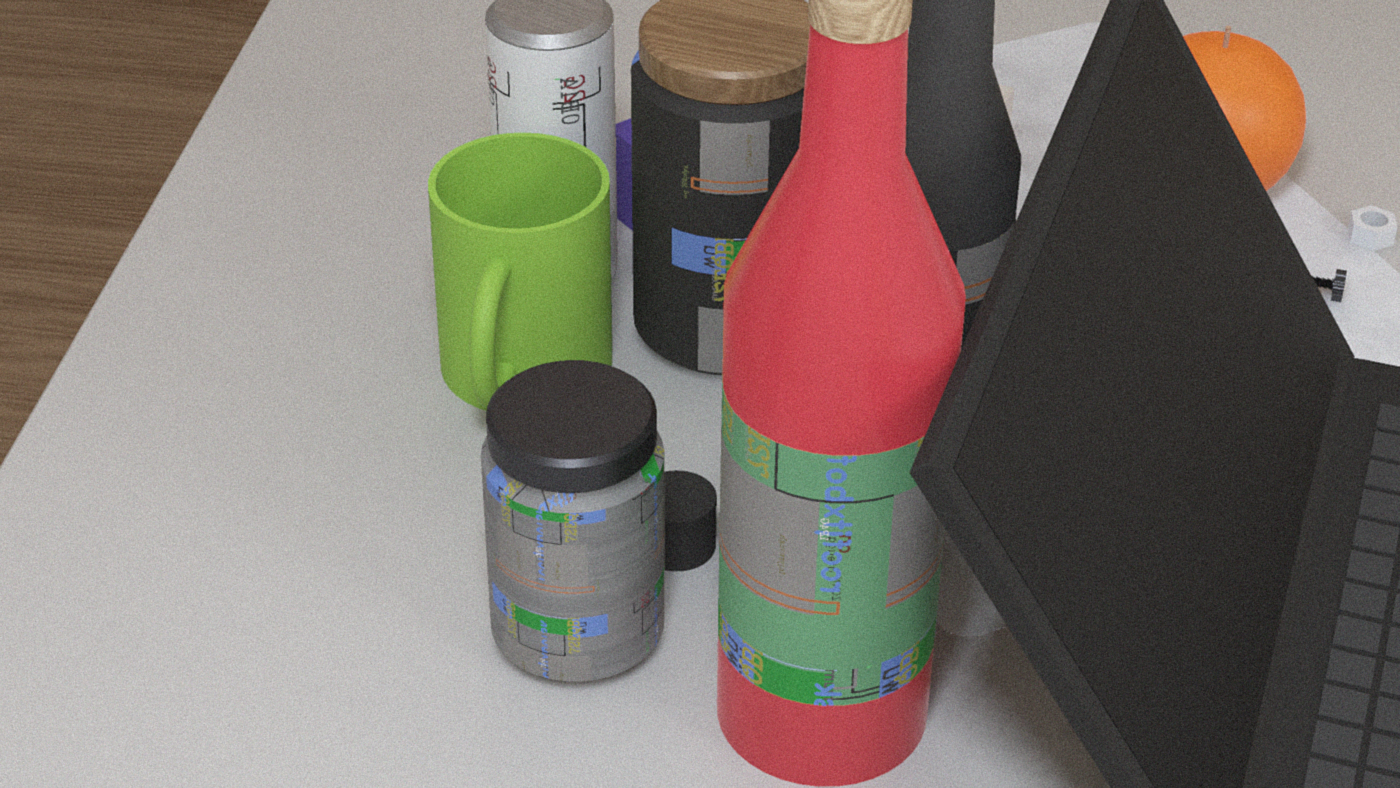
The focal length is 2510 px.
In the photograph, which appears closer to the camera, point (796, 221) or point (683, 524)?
point (796, 221)

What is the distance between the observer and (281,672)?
3.010 feet

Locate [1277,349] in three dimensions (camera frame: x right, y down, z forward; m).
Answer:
(0.226, -0.017, 0.983)

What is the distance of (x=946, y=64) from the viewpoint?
35.36 inches

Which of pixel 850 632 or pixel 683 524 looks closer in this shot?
pixel 850 632

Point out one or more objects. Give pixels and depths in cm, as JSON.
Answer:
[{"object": "mug", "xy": [519, 271], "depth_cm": 99.0}, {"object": "bottle", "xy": [834, 428], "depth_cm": 77.6}]

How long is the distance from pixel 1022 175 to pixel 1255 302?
0.733ft

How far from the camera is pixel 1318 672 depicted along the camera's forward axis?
90.5cm

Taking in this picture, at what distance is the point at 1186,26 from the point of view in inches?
50.83

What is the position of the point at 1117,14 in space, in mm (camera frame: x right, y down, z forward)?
(157, -143, 944)

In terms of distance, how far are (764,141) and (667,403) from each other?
12.6cm

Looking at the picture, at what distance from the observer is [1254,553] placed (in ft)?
2.987

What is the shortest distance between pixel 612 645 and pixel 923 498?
0.490 ft

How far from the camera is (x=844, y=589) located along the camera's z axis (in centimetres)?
81.7

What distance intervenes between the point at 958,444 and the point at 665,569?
0.234 m

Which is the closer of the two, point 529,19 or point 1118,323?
point 1118,323

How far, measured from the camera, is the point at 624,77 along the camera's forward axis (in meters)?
1.247

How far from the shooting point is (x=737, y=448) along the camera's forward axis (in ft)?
2.643
